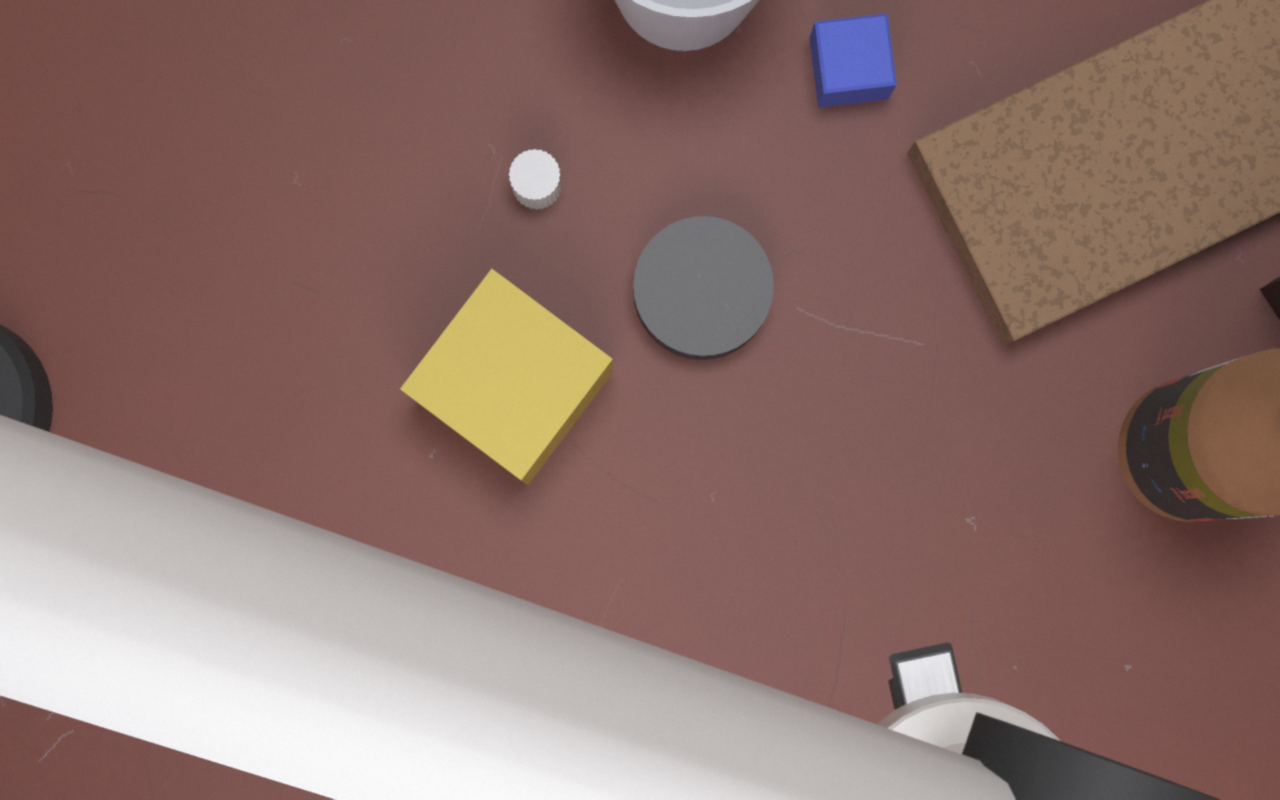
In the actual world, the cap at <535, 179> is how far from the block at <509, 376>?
3.6 in
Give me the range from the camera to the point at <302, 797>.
35.3 in
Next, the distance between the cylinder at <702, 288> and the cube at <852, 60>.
4.4 in
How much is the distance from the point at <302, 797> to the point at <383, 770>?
20.7 in
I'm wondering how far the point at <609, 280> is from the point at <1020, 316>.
6.7 in
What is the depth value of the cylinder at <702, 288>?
35.1 in
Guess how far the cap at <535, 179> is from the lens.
35.0 in
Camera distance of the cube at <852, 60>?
35.0 in
